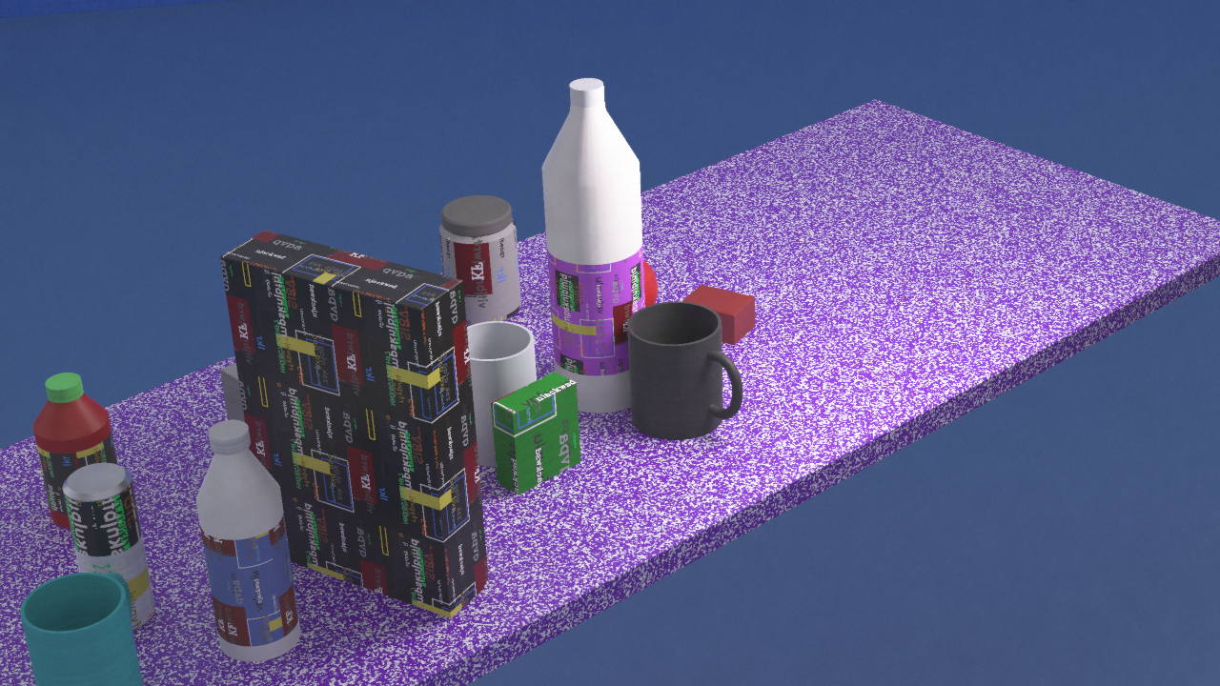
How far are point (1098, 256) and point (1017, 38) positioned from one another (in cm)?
262.3

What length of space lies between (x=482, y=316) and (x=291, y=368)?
47.0 cm

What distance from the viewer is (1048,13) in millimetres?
4811

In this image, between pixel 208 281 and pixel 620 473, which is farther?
pixel 208 281

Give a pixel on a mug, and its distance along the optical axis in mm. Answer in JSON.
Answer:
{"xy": [679, 373], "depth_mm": 1837}

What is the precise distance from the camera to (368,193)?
4.076m

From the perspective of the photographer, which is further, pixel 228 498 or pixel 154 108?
pixel 154 108

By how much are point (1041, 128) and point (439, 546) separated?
9.397 ft

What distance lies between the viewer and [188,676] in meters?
1.594

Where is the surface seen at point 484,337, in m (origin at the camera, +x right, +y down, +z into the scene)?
(-0.114, -0.005, 1.859)

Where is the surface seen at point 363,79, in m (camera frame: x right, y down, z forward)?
(-0.555, -0.594, 4.626)

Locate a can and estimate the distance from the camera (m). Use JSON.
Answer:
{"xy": [110, 531], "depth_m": 1.597}

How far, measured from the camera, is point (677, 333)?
6.273ft

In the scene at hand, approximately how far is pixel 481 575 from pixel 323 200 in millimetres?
2475

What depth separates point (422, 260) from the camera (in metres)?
3.803

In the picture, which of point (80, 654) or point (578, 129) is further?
point (578, 129)

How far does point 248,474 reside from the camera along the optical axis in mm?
1546

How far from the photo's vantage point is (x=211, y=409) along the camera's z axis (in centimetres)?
195.7

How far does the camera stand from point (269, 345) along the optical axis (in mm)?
1619
